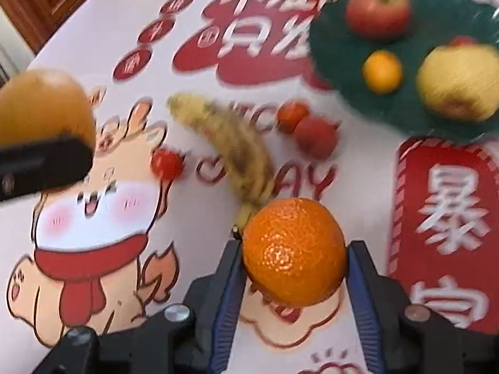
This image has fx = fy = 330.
Which half of the picture (right or left) would you mask so that the part of the dark green plate at 444,14 stays visible? left
A curtain is lowered over the photo from its top edge. Which of the orange at 292,241 or the small red fruit at 316,138 gets covered first? the small red fruit
